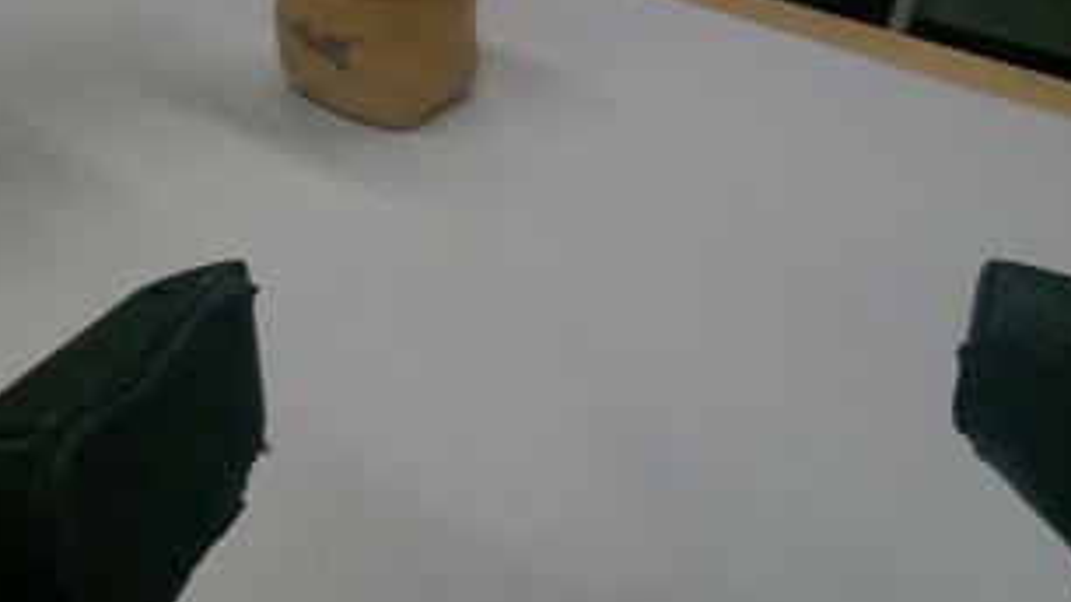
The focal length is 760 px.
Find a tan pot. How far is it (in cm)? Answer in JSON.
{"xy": [383, 1], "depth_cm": 27.5}
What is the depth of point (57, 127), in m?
0.30
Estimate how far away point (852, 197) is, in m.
0.29
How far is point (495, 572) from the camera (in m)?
0.17
